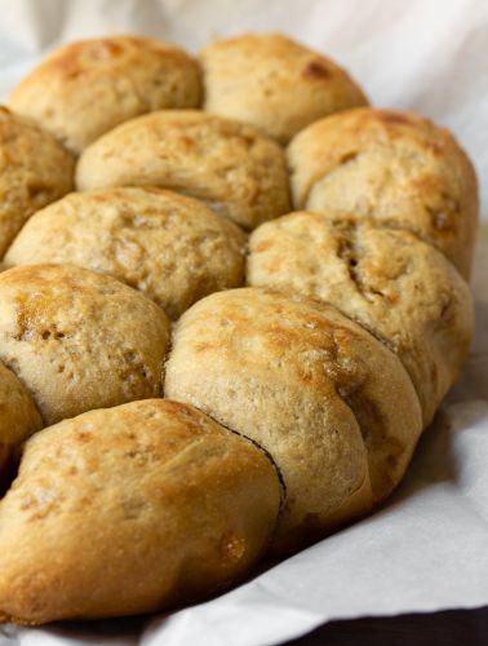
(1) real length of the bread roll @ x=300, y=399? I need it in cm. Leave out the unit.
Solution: 6.8
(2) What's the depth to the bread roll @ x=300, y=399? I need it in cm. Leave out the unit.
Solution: 39.6
